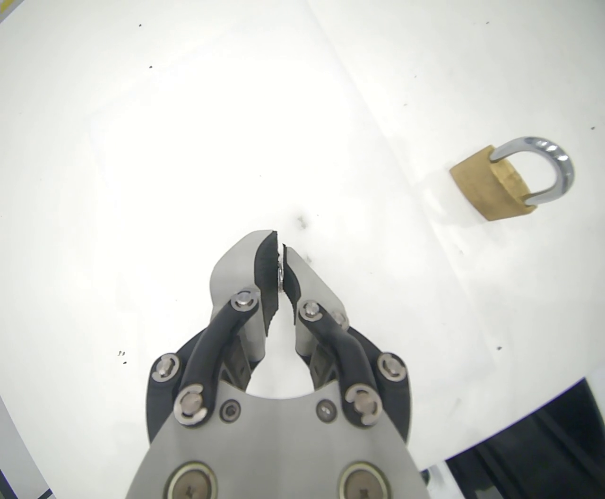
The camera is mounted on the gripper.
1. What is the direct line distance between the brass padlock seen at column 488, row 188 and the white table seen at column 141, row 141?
About 24.6 centimetres.
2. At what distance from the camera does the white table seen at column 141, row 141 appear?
About 17.5 centimetres.
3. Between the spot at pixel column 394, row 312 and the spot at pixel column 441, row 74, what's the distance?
About 17.3 centimetres.
